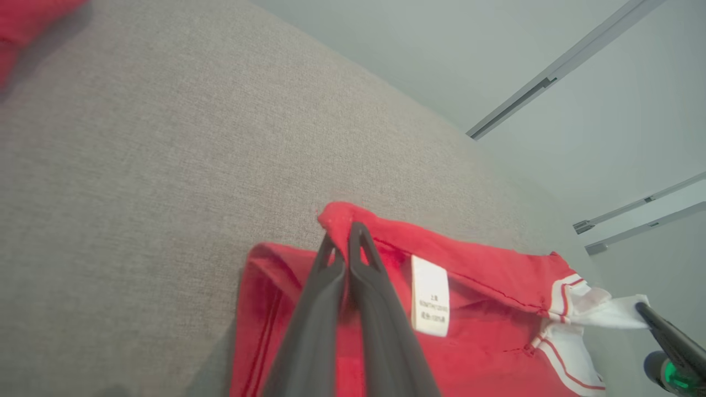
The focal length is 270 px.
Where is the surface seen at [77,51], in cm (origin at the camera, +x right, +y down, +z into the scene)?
(-16.9, -10.0, 15.7)

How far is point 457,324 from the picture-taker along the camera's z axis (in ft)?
0.734

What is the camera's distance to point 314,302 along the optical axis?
0.227 ft

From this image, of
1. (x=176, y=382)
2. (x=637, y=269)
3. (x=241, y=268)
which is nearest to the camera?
(x=176, y=382)

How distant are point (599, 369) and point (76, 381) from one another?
52.0 centimetres

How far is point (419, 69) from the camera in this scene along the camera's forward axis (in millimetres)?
689

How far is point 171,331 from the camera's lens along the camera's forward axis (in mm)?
125

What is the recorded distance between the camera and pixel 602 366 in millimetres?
349

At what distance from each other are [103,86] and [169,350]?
157 millimetres

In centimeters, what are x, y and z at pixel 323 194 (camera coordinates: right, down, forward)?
(-2.1, -1.3, 20.7)

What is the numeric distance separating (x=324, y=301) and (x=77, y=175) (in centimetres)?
14.8

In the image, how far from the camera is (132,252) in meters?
0.129

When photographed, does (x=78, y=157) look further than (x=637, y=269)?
No

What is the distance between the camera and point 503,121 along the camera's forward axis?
0.827 m

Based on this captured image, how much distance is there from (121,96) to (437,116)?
40.8 cm

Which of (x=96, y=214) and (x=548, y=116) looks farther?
(x=548, y=116)

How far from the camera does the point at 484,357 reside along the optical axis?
228 millimetres

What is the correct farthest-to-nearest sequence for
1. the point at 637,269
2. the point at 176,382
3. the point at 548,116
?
the point at 637,269, the point at 548,116, the point at 176,382

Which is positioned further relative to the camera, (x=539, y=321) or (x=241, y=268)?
(x=539, y=321)

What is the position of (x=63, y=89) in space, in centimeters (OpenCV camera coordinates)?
(-16.1, -6.9, 14.2)

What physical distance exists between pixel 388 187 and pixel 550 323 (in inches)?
9.52

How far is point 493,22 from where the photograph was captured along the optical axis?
597 millimetres

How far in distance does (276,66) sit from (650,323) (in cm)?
45.9
